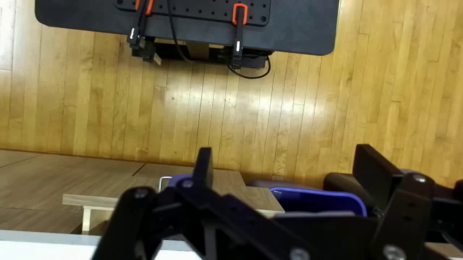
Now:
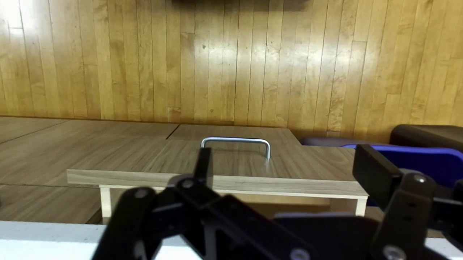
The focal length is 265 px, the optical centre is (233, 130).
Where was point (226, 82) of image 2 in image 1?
[189, 129]
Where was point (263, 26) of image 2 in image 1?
[223, 86]
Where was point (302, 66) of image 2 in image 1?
[254, 120]
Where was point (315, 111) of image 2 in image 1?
[264, 158]
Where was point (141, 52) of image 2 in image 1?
[118, 99]
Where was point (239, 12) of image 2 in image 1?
[204, 73]
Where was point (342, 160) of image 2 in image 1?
[256, 196]
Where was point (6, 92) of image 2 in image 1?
out of view
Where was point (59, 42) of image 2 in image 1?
[44, 84]
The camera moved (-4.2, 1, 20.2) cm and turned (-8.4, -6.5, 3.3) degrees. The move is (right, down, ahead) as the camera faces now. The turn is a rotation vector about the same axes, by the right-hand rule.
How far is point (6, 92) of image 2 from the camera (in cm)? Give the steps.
In image 1: out of view, so can't triangulate
Depth: about 112.7 cm
